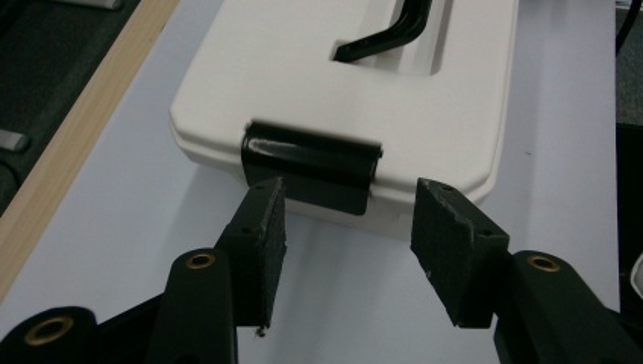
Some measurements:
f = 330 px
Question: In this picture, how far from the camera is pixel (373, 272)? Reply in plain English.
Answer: Roughly 0.28 m from the viewpoint.

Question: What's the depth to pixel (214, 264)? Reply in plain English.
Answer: About 0.07 m.

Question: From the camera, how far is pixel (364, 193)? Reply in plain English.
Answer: Depth: 0.16 m.

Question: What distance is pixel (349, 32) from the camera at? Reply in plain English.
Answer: Depth: 0.19 m.

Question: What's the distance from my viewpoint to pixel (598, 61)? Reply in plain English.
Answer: The camera is 0.33 m from pixel (598, 61).

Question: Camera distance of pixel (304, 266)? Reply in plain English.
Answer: Around 0.29 m.

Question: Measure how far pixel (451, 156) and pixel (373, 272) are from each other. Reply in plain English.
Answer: 0.15 m

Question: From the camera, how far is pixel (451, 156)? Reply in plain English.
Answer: The camera is 0.15 m from pixel (451, 156).

